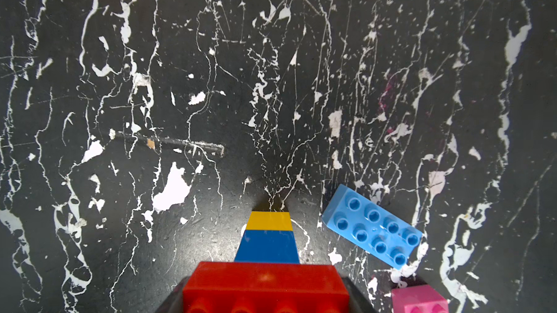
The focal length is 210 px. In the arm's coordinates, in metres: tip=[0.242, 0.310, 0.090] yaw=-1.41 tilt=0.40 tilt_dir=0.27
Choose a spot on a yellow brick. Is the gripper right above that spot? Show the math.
Yellow brick: at (269, 221)
Where the gripper would land: (270, 286)
Offset right in the picture ≈ -0.003 m
Offset up in the picture ≈ 0.011 m
Picture right, in the arm's axes = (cos(yaw), sin(yaw)) = (cos(-1.41), sin(-1.41)) = (0.160, -0.987)
Picture up, in the arm's axes = (-sin(yaw), cos(yaw)) = (0.987, 0.160)
Move = offset right × picture right + offset up × picture up = -0.003 × (0.160, -0.987) + 0.011 × (0.987, 0.160) = (0.010, 0.005) m
Target = tip + move = (0.242, 0.310) + (0.010, 0.005) = (0.252, 0.315) m
Length of the move = √(0.010² + 0.005²) = 0.011 m
Lined up (within 0.02 m)? 0.011 < 0.02, so yes
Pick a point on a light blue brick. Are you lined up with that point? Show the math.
Light blue brick: at (373, 227)
Where the gripper would land: (270, 286)
Offset right in the picture ≈ 0.074 m
Offset up in the picture ≈ 0.007 m
Picture right, in the arm's axes = (cos(yaw), sin(yaw)) = (cos(-1.41), sin(-1.41)) = (0.160, -0.987)
Picture up, in the arm's axes = (-sin(yaw), cos(yaw)) = (0.987, 0.160)
Move = offset right × picture right + offset up × picture up = 0.074 × (0.160, -0.987) + 0.007 × (0.987, 0.160) = (0.019, -0.072) m
Target = tip + move = (0.242, 0.310) + (0.019, -0.072) = (0.261, 0.238) m
Length of the move = √(0.019² + (-0.072)²) = 0.074 m
Lined up (within 0.02 m)? 0.074 ≥ 0.02, so no
